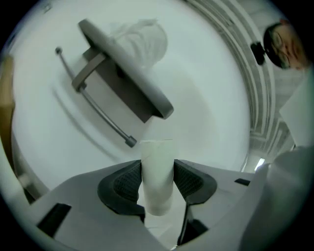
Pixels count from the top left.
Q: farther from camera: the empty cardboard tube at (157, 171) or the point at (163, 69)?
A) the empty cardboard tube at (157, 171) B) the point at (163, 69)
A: B
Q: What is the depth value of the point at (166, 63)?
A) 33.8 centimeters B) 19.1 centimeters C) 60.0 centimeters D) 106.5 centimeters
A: B
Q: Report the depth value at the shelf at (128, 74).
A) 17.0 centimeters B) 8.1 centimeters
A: B
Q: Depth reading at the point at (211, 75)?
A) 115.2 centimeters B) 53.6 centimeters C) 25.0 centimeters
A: C
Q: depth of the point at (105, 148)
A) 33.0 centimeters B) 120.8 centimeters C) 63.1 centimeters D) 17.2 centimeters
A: D
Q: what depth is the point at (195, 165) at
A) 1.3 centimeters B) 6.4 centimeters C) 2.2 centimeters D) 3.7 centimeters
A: B
